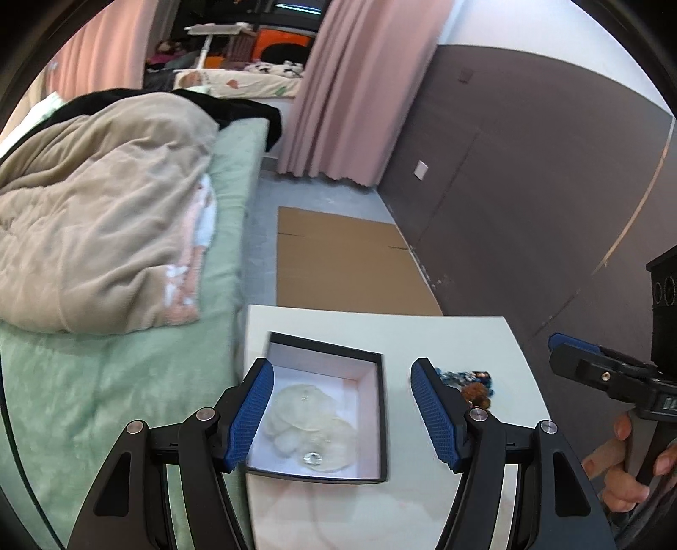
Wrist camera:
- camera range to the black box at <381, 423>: 19.0cm.
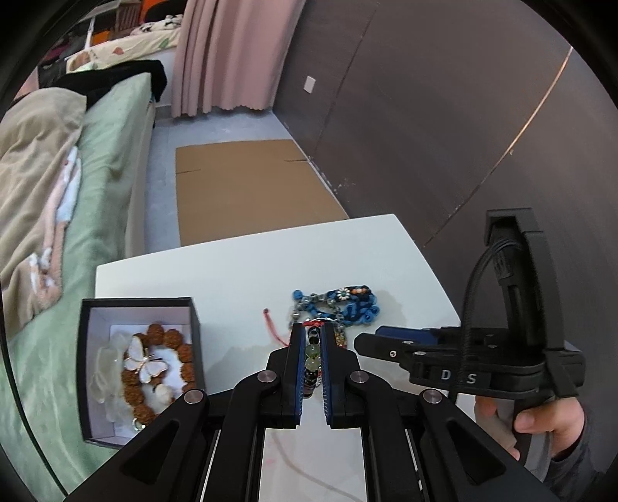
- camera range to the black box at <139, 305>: 14.9cm.
